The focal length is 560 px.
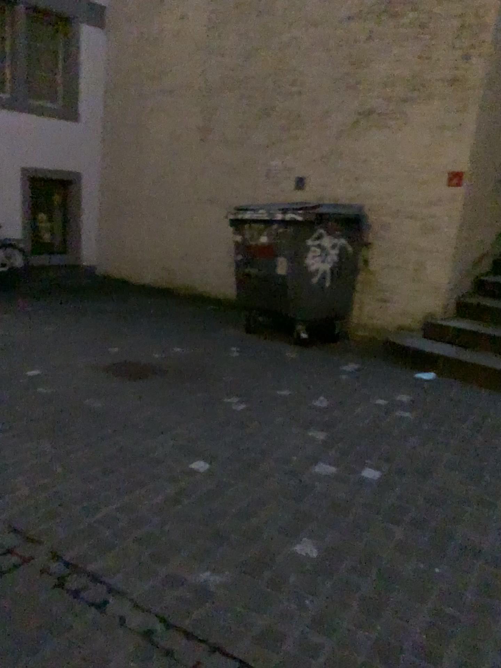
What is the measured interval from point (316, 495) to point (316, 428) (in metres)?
0.78

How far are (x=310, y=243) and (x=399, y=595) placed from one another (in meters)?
3.36

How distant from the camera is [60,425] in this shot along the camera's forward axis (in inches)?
133

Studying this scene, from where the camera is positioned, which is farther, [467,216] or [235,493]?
[467,216]

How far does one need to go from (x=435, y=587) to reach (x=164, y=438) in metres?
1.70

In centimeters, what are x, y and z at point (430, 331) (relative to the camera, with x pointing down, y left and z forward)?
(4, -153, 473)

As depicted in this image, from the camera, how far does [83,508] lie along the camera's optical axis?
8.23ft

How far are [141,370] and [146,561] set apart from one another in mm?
2302

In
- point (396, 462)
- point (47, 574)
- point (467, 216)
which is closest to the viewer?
point (47, 574)

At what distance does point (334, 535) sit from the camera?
2.35 meters

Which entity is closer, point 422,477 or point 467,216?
point 422,477

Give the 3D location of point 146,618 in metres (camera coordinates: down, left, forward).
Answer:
(0.99, 0.35, 1.90)

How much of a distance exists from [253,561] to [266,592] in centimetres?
18

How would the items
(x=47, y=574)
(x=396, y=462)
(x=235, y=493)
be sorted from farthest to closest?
(x=396, y=462), (x=235, y=493), (x=47, y=574)

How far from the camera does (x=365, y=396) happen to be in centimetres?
389

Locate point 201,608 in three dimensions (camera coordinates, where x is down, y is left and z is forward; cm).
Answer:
(98, 17, 195)

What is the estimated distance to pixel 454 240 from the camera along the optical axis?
4.75 metres

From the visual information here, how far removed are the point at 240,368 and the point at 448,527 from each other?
2.34 meters

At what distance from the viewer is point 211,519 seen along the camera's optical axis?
2453 millimetres

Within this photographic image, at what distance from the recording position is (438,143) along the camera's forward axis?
4.78 m

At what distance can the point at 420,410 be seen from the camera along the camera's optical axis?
367 centimetres

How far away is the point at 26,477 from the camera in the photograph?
277 centimetres

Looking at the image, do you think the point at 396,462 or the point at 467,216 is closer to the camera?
the point at 396,462
